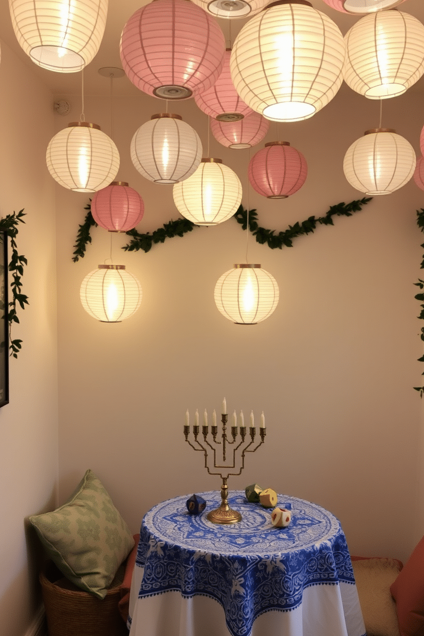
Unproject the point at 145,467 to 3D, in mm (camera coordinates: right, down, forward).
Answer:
(-396, 886, 3655)

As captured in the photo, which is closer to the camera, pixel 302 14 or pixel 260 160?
pixel 302 14

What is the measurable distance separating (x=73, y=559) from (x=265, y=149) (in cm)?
213

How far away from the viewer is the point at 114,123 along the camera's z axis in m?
3.63

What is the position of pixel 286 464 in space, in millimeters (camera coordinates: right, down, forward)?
(432, 854, 3605)

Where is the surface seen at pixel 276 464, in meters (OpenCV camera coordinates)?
(0.38, 0.86, 3.61)

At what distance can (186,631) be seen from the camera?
219 cm

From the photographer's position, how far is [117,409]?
3.66 meters

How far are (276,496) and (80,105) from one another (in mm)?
2381

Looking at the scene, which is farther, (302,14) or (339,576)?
(339,576)

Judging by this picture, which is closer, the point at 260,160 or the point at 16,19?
the point at 16,19

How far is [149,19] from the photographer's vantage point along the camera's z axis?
4.38ft

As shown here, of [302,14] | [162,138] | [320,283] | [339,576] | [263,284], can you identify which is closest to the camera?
[302,14]

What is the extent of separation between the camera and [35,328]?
323 centimetres

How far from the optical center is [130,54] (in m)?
1.37

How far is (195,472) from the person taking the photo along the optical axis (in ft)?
11.9

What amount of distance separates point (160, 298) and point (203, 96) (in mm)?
1874

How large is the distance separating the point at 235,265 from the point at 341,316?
90 cm

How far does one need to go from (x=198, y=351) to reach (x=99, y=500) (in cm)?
100

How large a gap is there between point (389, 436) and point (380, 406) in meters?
0.18

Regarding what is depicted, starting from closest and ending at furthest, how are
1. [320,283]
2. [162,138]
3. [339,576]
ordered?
1. [162,138]
2. [339,576]
3. [320,283]

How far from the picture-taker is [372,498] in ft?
11.7

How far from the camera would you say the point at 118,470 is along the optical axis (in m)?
3.66
